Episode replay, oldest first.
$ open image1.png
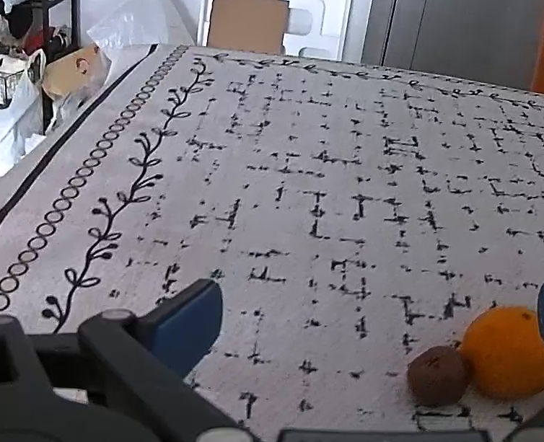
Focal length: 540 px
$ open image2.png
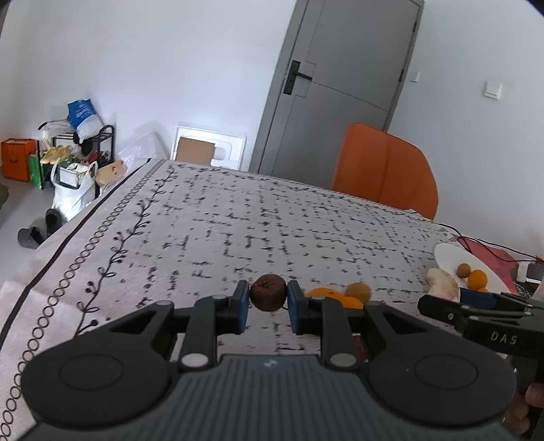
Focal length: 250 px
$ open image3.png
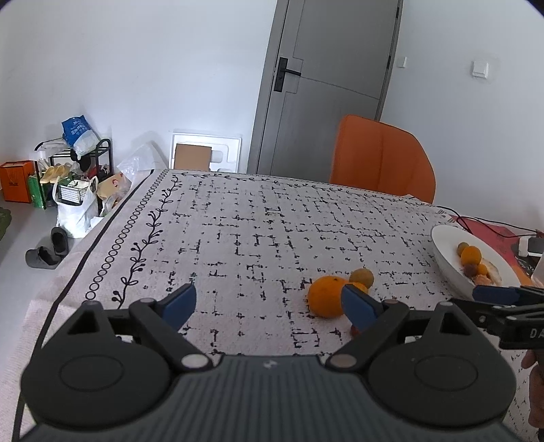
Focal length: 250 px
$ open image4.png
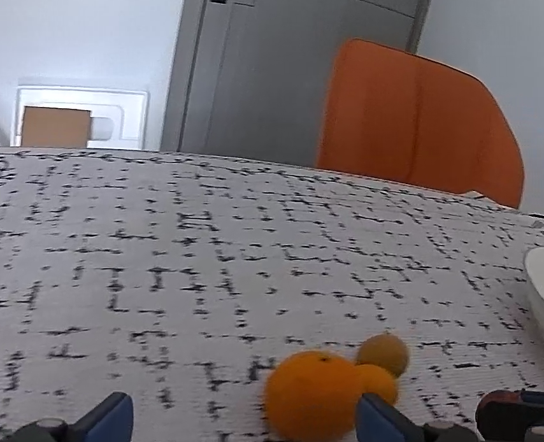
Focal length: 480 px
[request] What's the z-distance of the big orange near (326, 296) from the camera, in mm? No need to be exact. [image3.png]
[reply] 211 millimeters
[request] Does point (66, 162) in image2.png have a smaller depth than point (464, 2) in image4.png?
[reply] yep
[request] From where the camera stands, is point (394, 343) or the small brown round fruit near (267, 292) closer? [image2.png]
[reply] point (394, 343)
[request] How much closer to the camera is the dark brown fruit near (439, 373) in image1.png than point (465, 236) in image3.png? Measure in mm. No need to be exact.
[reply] 177 millimeters
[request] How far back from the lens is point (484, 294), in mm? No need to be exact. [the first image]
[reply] 249 millimeters
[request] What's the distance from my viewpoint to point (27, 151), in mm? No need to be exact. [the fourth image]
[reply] 409 millimeters
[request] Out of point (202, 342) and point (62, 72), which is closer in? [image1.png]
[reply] point (202, 342)
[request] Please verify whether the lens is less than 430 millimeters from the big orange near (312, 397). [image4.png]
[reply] yep
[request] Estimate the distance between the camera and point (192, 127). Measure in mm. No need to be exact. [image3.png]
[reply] 1520 millimeters
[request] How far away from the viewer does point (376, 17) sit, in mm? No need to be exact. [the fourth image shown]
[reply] 1641 millimeters
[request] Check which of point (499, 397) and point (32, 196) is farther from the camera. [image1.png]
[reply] point (32, 196)
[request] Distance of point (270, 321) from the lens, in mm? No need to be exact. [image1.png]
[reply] 231 millimeters
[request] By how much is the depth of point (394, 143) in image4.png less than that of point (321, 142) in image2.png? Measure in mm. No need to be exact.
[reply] 836 millimeters
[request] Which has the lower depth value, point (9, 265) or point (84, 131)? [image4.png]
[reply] point (9, 265)
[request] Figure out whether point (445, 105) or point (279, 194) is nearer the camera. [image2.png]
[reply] point (279, 194)
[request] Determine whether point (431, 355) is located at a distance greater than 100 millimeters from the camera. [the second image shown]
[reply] nope
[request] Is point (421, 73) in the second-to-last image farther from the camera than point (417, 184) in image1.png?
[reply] yep
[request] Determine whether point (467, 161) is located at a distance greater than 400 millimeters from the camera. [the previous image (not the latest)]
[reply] yep
